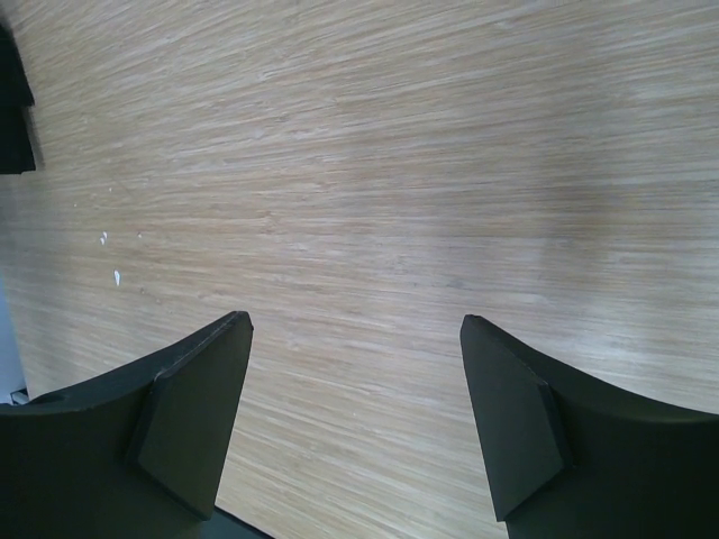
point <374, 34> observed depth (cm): 24
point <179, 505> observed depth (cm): 9
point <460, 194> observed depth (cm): 23
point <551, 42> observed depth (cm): 19
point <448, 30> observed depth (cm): 21
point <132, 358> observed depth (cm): 46
